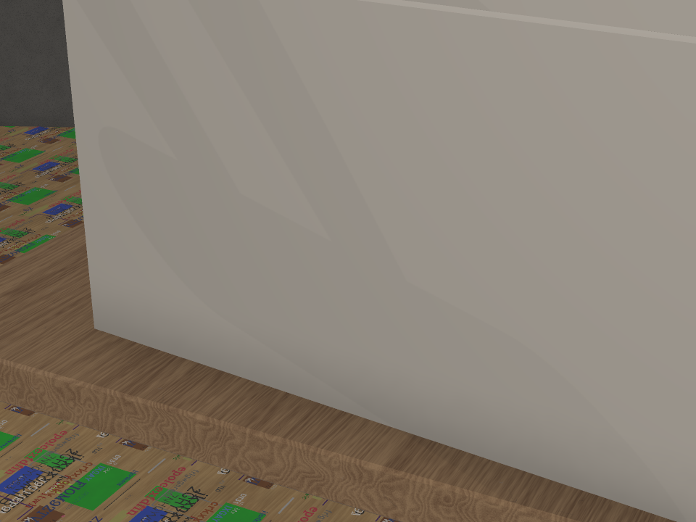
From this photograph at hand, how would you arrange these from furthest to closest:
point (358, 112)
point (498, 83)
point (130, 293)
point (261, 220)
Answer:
1. point (130, 293)
2. point (261, 220)
3. point (358, 112)
4. point (498, 83)

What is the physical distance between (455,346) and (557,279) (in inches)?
2.74

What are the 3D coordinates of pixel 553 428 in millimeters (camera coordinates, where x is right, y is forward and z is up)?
(98, 573, -80)

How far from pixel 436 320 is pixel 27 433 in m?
1.54

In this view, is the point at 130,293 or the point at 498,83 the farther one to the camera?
the point at 130,293

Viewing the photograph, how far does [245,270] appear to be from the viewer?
648 millimetres

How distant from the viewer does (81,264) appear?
2.702ft

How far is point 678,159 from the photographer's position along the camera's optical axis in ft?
1.62

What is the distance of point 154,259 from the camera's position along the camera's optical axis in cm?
68.4

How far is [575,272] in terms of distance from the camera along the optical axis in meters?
0.54

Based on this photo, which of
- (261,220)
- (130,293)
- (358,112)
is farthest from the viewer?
(130,293)

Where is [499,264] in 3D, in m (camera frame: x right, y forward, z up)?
(0.070, 0.558, -0.002)

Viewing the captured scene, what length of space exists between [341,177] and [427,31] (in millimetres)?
91

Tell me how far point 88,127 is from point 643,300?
1.075ft

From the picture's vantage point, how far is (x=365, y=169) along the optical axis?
58.2cm

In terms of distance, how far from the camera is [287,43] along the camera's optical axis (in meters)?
0.58

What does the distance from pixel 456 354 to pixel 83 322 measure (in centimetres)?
26.4

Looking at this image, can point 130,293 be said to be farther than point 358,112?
Yes

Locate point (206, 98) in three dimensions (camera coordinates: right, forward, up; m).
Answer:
(-0.073, 0.622, 0.084)

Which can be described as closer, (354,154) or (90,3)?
(354,154)

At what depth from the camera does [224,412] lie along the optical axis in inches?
25.33

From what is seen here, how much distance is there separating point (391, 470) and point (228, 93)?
206 mm

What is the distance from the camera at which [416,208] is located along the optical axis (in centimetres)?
57.3
